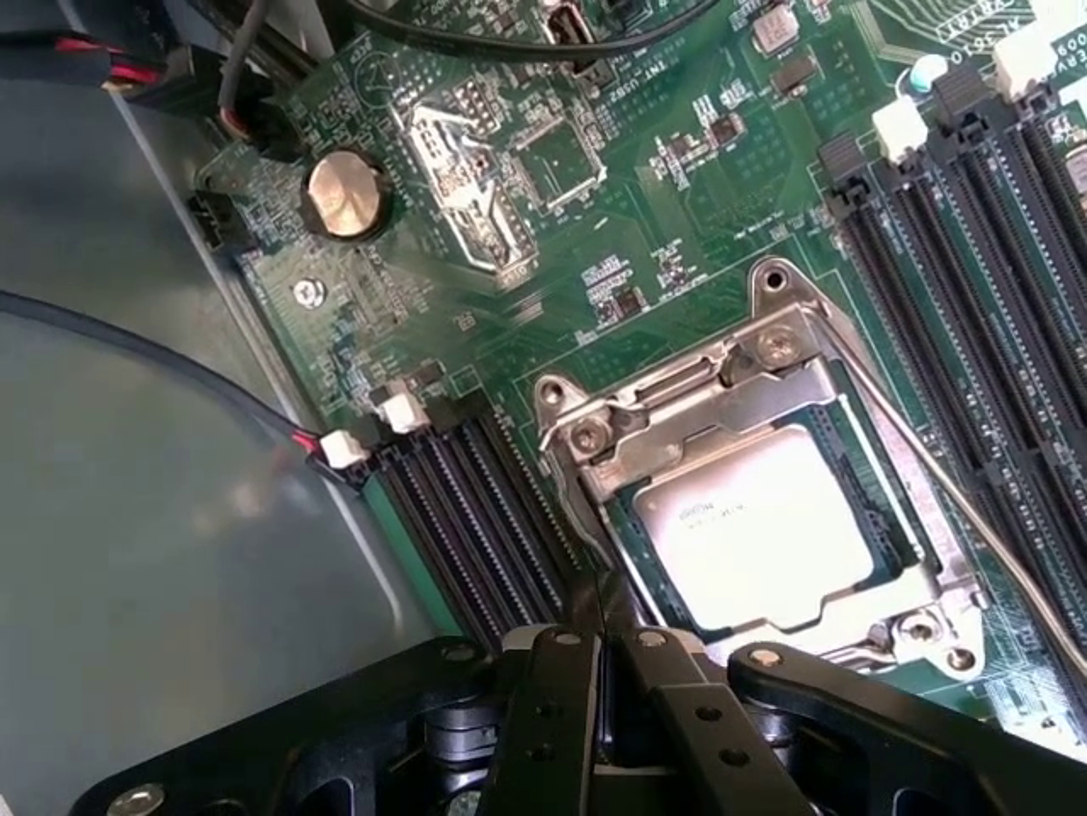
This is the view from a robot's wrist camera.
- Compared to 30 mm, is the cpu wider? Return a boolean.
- true
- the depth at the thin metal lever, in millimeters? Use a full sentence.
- The scene depth at the thin metal lever is 139 mm.
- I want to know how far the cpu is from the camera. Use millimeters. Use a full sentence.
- The depth of the cpu is 148 mm.
